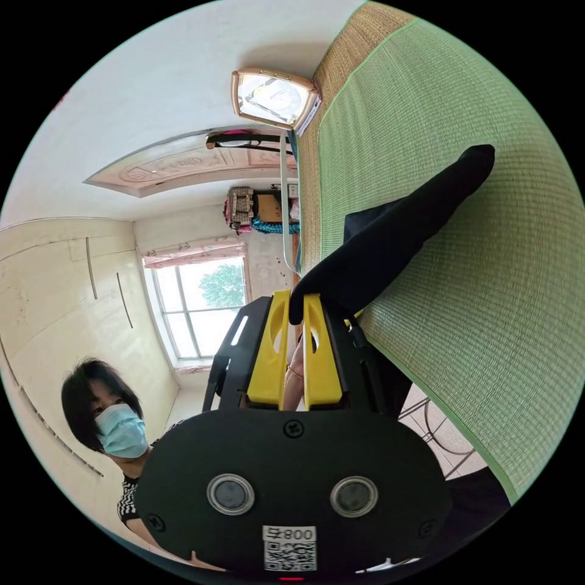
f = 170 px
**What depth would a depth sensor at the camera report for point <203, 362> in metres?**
Roughly 3.63 m from the viewpoint.

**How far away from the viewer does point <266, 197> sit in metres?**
Close to 2.09 m.

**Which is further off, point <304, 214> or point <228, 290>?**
It would be point <228, 290>.

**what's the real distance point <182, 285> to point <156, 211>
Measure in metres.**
It comes to 1.53 m.

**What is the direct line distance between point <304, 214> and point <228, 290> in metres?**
Around 2.83 m.

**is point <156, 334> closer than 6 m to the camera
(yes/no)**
Yes.

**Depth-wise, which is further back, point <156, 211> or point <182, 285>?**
The farther one is point <182, 285>.

